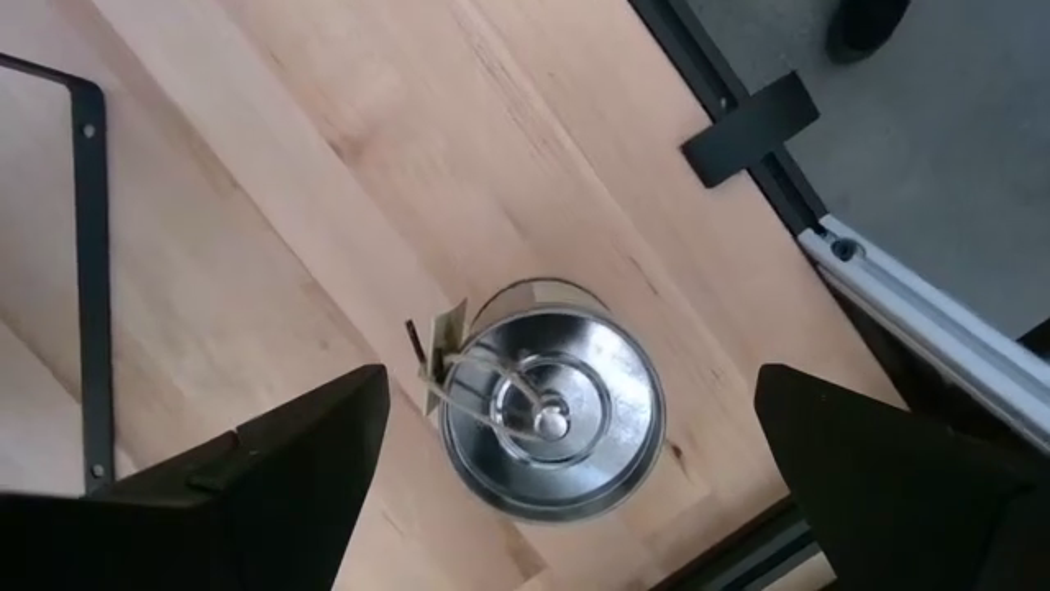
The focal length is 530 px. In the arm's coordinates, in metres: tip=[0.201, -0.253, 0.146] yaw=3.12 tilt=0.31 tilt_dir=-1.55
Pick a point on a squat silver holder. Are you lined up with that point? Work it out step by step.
Squat silver holder: at (550, 417)
Spot straight below the gripper: (564, 353)
Gap right in the image: about -0.005 m
Gap up in the image: about -0.019 m
Image right, in the arm's axes = (cos(yaw), sin(yaw)) = (cos(3.12), sin(3.12)) = (-1.000, 0.022)
Image up, in the arm's axes = (-sin(yaw), cos(yaw)) = (-0.022, -1.000)
Move = gap right * image right + gap up * image up = -0.005 * (-1.000, 0.022) + (-0.019) * (-0.022, -1.000) = (0.005, 0.019) m
Goal = tip + move = (0.201, -0.253) + (0.005, 0.019) = (0.206, -0.234) m
Length of the move = sqrt(0.005^2 + 0.019^2) = 0.01965 m
Lined up (within 0.02 m)? 0.01965 < 0.02, so yes
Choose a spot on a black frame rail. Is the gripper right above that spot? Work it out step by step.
Black frame rail: at (91, 279)
Spot straight below the gripper: (564, 353)
Gap right in the image: about -0.231 m
Gap up in the image: about 0.024 m
Image right, in the arm's axes = (cos(yaw), sin(yaw)) = (cos(3.12), sin(3.12)) = (-1.000, 0.022)
Image up, in the arm's axes = (-sin(yaw), cos(yaw)) = (-0.022, -1.000)
Move = gap right * image right + gap up * image up = -0.231 * (-1.000, 0.022) + 0.024 * (-0.022, -1.000) = (0.230, -0.029) m
Goal = tip + move = (0.201, -0.253) + (0.230, -0.029) = (0.431, -0.282) m
Length of the move = sqrt(0.230^2 + (-0.029)^2) = 0.232 m
Lined up (within 0.02 m)? 0.232 >= 0.02, so no
